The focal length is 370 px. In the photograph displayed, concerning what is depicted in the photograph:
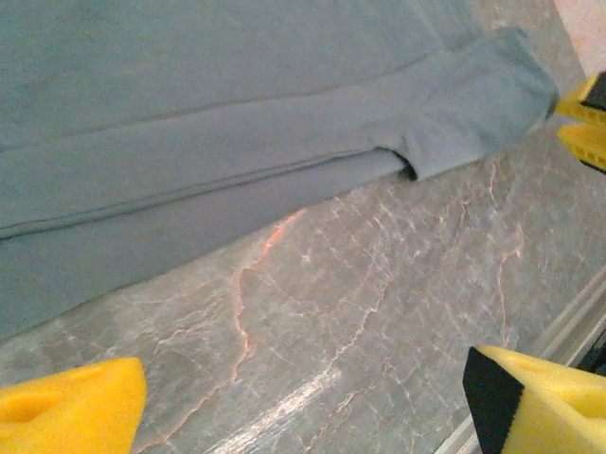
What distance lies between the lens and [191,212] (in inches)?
8.04

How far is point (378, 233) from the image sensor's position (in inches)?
10.57

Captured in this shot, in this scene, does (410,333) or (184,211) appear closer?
(184,211)

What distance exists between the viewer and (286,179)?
0.239 metres

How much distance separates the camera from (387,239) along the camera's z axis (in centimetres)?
27.1

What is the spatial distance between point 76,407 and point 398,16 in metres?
0.377

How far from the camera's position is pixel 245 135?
23.1 cm

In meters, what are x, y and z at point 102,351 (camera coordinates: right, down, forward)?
(-0.090, 0.057, 0.170)

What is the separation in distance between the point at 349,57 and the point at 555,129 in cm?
30.9

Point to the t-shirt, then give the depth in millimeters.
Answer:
(218, 123), 224 millimeters

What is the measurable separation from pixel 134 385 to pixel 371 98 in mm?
269

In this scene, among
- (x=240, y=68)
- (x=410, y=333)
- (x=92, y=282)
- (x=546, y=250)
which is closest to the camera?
(x=92, y=282)

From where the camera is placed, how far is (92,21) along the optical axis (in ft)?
0.656

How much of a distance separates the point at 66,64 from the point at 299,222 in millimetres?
152

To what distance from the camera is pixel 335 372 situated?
227 mm

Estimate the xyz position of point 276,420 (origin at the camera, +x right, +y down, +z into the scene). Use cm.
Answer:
(-1.2, 10.6, 20.3)

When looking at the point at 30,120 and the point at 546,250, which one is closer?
the point at 30,120

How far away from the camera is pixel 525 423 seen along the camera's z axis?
0.070 meters
